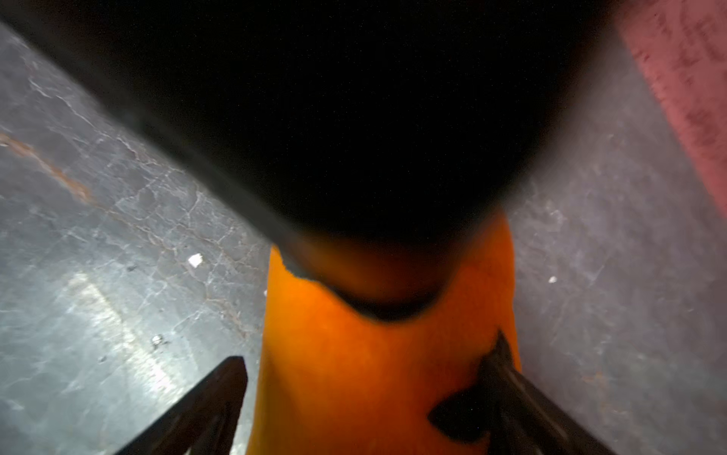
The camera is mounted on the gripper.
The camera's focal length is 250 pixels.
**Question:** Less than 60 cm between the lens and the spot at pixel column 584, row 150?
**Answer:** yep

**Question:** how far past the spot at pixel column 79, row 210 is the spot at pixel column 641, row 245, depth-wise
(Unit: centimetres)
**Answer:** 13.3 cm

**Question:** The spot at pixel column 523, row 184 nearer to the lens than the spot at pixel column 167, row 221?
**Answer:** nope

